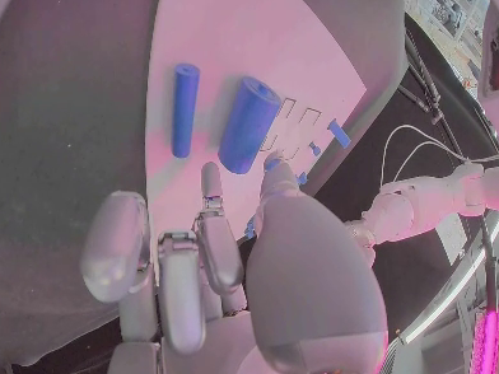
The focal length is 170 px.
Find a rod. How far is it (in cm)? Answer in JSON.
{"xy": [185, 107], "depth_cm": 8.7}
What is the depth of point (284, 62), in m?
0.122
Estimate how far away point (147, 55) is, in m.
0.066
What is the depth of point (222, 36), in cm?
8.0
